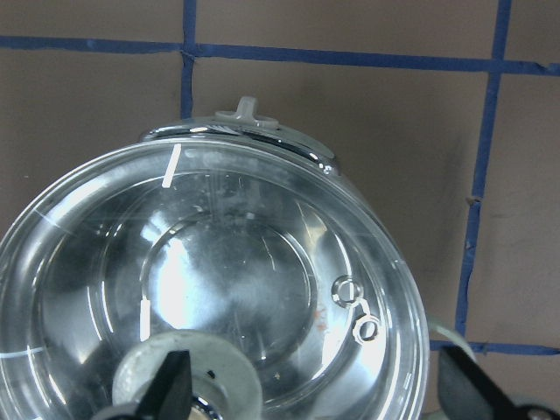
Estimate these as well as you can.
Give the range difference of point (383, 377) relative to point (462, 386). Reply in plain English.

The front-to-back separation from point (462, 386) back to point (383, 377) is 11.1 cm.

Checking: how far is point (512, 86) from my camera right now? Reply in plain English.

The z-distance from the camera to point (512, 86) is 31.8 cm.

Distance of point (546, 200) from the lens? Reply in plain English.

The distance from the camera to point (546, 200) is 33.3 cm.

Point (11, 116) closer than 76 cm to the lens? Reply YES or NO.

YES.

